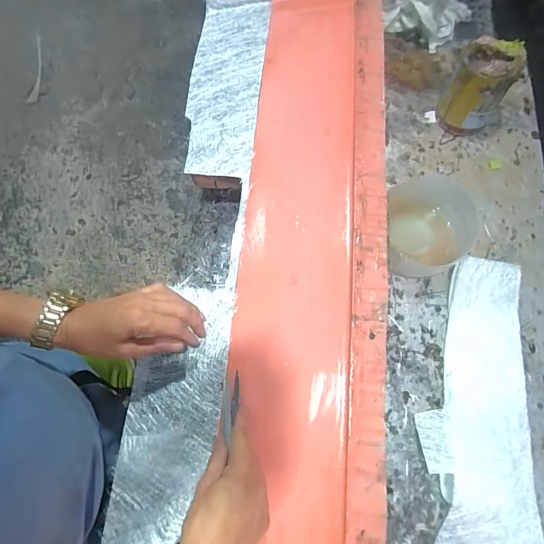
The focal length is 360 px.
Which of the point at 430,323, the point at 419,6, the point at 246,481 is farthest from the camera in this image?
the point at 419,6

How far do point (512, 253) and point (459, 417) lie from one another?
32.0cm

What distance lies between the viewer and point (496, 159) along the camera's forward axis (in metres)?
0.711

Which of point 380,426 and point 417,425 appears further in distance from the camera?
point 417,425

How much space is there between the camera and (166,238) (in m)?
1.402

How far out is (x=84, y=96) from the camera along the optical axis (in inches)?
59.32

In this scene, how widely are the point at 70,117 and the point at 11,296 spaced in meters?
1.417

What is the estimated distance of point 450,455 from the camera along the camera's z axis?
1.657 ft

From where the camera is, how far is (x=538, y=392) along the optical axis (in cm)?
56.9

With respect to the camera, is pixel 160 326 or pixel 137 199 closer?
pixel 160 326

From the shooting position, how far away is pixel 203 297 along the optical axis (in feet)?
1.534

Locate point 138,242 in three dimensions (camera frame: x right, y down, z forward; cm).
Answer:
(-52.5, -11.5, 140.5)

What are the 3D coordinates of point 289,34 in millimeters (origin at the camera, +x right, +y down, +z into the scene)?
(29, -394, 595)

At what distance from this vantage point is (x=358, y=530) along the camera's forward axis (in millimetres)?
381

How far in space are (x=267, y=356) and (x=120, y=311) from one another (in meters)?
0.185

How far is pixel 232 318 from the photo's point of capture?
1.519ft

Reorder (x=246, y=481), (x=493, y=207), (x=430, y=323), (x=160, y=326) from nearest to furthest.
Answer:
(x=246, y=481) → (x=160, y=326) → (x=430, y=323) → (x=493, y=207)

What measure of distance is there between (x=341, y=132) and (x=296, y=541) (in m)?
0.521

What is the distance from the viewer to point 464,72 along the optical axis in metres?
0.651

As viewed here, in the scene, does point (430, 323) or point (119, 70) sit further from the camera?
point (119, 70)

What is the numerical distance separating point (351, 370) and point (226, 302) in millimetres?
177

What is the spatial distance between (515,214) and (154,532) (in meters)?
0.760

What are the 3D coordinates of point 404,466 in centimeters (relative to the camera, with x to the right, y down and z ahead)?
(19.5, 28.7, 52.8)
